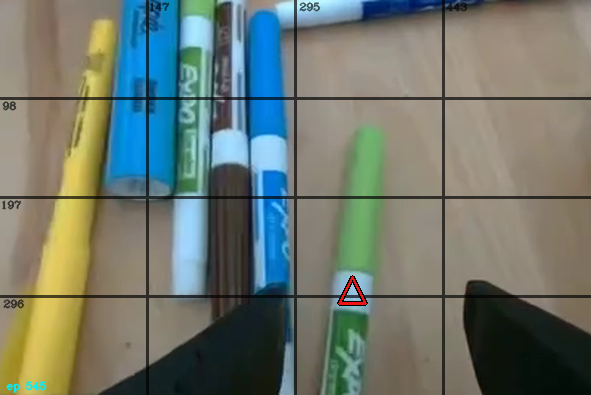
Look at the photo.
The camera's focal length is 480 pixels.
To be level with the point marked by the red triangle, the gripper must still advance 0.8 in.
